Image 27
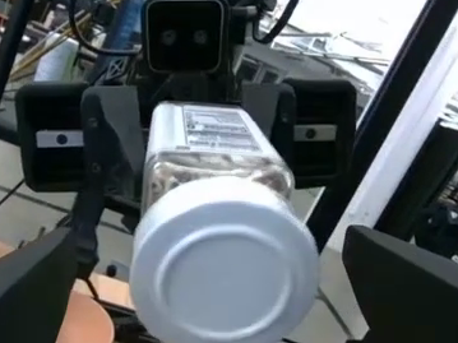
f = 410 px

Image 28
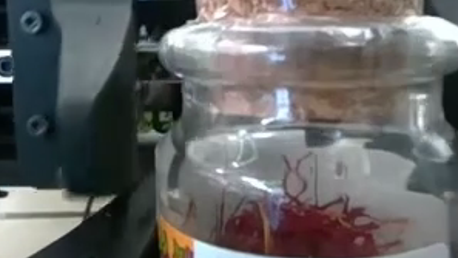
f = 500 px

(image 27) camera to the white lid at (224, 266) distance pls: 9.3 cm
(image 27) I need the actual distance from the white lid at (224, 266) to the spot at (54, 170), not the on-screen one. 16.0 cm
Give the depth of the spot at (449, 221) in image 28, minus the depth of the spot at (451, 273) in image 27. -2.4 cm
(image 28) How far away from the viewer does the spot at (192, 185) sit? 6.1 cm
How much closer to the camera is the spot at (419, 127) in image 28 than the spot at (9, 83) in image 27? 98.9 cm
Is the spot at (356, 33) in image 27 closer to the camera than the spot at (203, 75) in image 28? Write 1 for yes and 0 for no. 0
